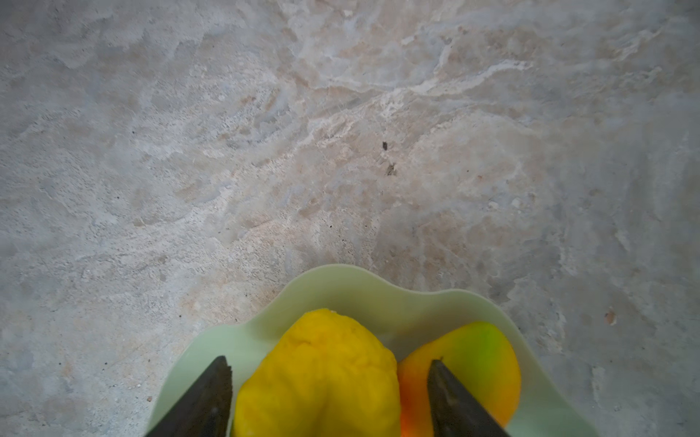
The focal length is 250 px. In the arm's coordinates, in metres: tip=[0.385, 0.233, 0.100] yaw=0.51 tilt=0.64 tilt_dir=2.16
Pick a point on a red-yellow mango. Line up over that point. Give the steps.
Red-yellow mango: pixel (477, 351)
Going straight down, the gripper lands at: (337, 370)
Gap right in the picture ≈ 0.057 m
Gap up in the picture ≈ 0.005 m
Picture right, in the arm's axes = (cos(yaw), sin(yaw)) = (cos(0.51), sin(0.51)) = (0.873, 0.488)
Picture up, in the arm's axes = (-sin(yaw), cos(yaw)) = (-0.488, 0.873)
Move = gap right × picture right + gap up × picture up = 0.057 × (0.873, 0.488) + 0.005 × (-0.488, 0.873) = (0.047, 0.032) m
New position = tip + move = (0.385, 0.233) + (0.047, 0.032) = (0.432, 0.265) m
Distance to move = √(0.047² + 0.032²) = 0.057 m
Lined up to begin with (within 0.02 m)? 0.057 ≥ 0.02, so no
